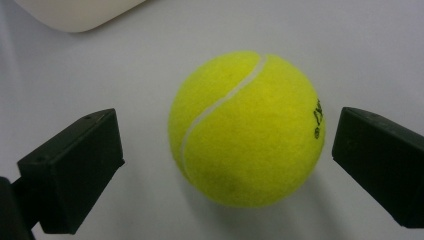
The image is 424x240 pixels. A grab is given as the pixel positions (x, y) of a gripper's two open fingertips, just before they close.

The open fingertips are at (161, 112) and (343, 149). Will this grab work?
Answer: Yes

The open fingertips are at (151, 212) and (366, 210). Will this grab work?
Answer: No

